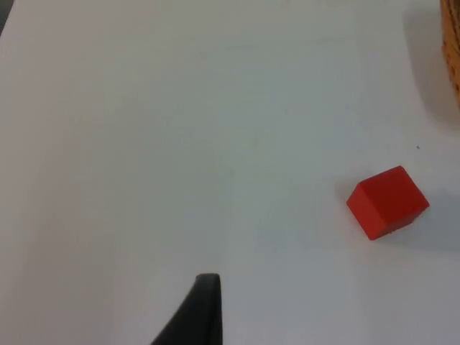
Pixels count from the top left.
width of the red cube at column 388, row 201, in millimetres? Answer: About 66 mm, judging by the image.
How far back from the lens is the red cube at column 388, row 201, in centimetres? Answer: Depth: 41.5 cm.
